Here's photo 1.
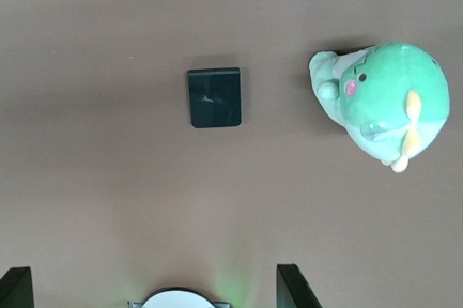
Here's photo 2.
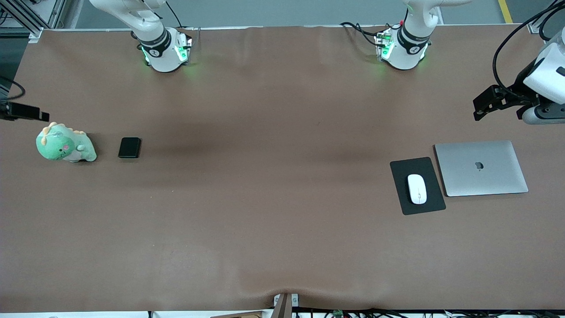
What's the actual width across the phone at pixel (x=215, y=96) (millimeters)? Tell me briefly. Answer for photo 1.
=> That'd be about 72 millimeters.
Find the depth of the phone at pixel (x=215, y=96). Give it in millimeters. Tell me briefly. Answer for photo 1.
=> The camera is 573 millimeters from the phone at pixel (x=215, y=96).
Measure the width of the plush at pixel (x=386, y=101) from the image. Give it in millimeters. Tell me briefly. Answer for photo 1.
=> About 138 millimeters.
